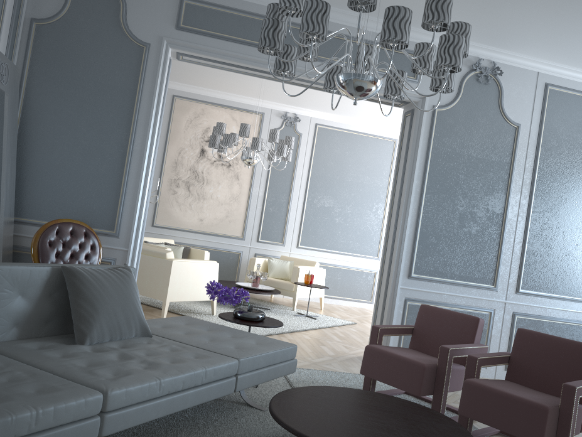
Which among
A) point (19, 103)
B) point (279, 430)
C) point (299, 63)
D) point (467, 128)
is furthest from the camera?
point (467, 128)

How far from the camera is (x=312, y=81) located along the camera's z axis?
14.6ft

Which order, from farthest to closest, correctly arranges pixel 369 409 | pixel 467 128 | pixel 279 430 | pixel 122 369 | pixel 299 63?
pixel 467 128 > pixel 299 63 > pixel 279 430 > pixel 369 409 > pixel 122 369

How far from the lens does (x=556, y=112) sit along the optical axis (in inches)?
189

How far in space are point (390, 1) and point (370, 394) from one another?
2792 mm

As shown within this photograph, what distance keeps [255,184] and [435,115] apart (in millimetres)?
3804

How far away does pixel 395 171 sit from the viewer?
15.8ft

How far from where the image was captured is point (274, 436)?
104 inches

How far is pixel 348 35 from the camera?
4.42 metres

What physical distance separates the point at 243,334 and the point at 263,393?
0.42 metres

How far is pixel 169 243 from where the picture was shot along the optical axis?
727cm

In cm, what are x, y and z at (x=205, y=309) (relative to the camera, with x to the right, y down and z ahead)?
(-91, 97, 596)

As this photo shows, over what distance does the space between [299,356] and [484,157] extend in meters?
2.26

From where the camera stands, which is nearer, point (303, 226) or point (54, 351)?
point (54, 351)

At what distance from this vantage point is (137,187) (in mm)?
4101

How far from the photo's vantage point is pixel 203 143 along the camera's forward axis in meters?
7.79

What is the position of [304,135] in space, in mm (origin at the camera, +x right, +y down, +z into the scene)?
(192, -1200, 8081)

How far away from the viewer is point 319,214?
321 inches

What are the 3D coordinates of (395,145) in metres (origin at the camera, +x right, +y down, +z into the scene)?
(1.58, -1.09, 8.36)

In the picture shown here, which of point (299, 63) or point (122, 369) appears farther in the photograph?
point (299, 63)

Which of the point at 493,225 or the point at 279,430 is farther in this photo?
the point at 493,225

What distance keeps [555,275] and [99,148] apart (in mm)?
3902

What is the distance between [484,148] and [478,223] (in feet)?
2.08
